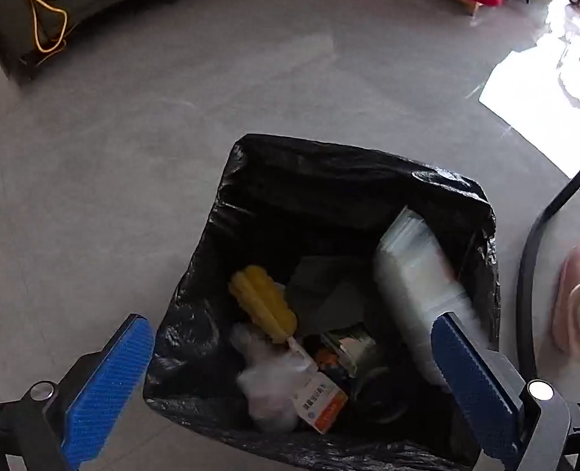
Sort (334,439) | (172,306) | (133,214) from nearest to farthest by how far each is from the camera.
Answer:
(334,439) → (172,306) → (133,214)

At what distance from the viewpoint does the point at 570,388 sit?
43.7 cm

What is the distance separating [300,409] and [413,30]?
1.206 metres

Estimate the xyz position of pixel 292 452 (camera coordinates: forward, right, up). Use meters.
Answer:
(0.250, 0.002, -0.184)

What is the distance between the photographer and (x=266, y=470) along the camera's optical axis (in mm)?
411

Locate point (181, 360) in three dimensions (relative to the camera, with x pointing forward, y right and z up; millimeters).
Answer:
(304, -104, -120)

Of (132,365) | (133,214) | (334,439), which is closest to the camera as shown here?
(132,365)

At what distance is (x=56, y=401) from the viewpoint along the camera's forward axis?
0.199 feet

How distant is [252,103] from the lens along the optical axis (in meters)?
0.797

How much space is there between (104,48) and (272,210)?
1061 mm

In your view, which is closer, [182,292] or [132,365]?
[132,365]

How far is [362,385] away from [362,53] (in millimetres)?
901

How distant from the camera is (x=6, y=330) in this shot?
51.1cm

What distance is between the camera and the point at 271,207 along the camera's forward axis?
458mm

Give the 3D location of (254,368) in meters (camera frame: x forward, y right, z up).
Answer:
(0.413, -0.045, -0.170)

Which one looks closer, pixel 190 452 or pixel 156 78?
pixel 190 452

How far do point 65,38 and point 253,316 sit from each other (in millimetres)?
1436

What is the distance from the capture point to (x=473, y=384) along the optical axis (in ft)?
0.256

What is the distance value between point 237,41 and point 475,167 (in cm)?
78.4

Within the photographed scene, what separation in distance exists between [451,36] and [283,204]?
1064 mm

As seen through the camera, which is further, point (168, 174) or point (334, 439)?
point (168, 174)

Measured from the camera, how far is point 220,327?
15.96 inches

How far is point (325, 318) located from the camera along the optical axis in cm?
44.6
